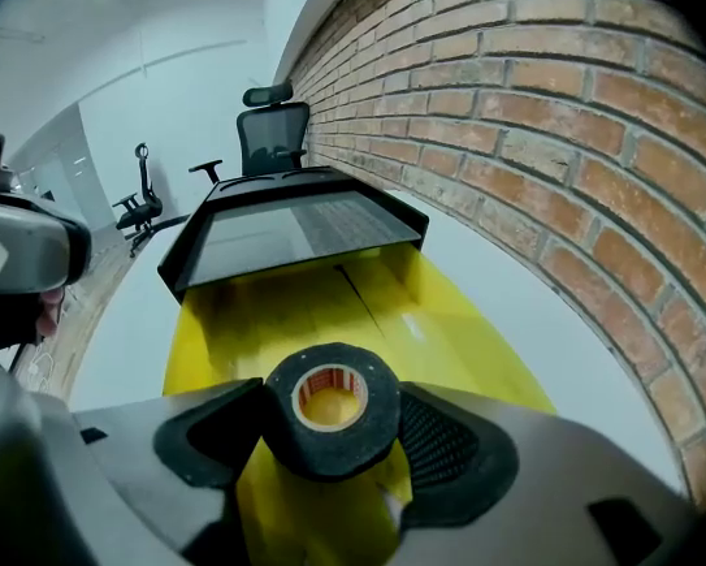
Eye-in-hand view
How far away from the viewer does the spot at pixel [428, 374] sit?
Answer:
Roughly 13.2 centimetres
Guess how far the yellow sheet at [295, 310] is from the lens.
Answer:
Roughly 16.6 centimetres
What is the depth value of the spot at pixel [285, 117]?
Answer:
Roughly 94.3 centimetres
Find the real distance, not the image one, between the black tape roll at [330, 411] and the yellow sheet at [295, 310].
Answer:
Roughly 8.8 centimetres
